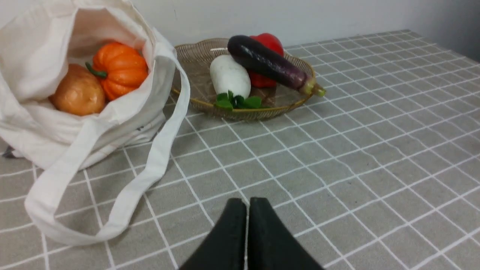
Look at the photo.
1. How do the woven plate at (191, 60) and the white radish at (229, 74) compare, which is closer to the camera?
The white radish sits closer.
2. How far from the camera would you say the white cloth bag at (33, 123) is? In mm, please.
The depth is 344 mm.
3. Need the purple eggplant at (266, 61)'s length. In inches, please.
Maybe 5.8 in.
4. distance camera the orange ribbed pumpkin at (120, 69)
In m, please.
0.441 m, roughly.
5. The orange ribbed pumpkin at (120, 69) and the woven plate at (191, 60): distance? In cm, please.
About 17.1 cm apart.
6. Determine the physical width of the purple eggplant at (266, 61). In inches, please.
Looks like 1.4 in.
